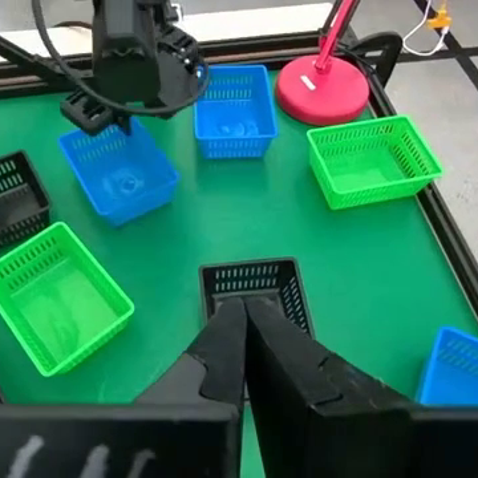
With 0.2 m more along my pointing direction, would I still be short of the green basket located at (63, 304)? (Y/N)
Y
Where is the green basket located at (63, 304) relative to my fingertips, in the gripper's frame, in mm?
left 175 mm, down 195 mm, forward 359 mm
